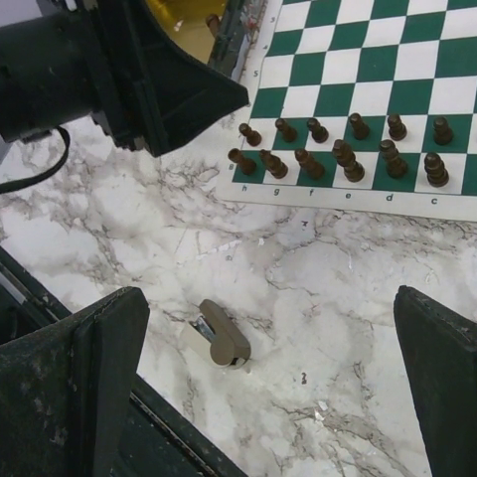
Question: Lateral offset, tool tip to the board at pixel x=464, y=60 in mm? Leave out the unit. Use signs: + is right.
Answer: +165

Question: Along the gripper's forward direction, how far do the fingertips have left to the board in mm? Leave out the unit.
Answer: 283

